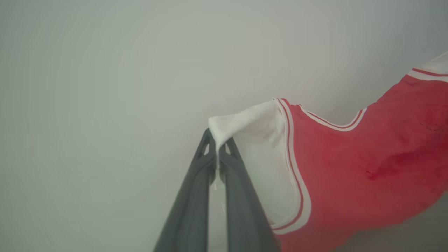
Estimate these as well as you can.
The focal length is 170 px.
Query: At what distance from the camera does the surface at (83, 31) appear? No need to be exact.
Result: ~23 cm
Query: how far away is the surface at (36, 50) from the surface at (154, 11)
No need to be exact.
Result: ~17 cm
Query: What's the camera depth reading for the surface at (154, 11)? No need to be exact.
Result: ~24 cm
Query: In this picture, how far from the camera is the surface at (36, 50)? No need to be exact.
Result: ~22 cm
